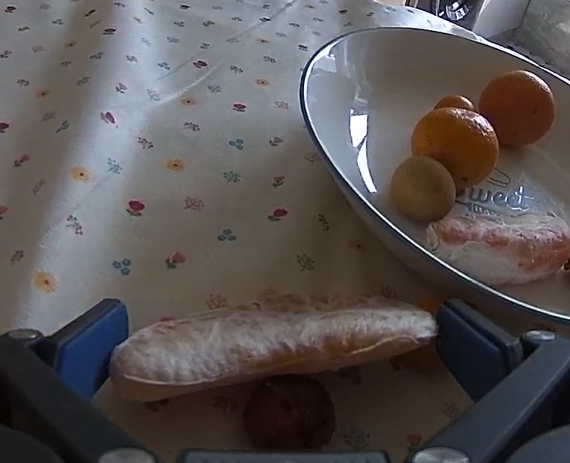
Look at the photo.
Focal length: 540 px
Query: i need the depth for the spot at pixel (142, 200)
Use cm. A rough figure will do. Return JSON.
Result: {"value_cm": 21}
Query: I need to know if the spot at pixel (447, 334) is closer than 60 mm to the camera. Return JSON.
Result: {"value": false}
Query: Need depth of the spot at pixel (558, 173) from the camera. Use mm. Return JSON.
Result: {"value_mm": 270}
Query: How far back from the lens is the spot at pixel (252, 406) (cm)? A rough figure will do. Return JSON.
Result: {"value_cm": 14}
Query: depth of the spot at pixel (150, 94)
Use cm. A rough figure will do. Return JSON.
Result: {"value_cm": 25}
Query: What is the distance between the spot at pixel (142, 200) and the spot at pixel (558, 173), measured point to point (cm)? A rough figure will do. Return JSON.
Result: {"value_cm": 22}
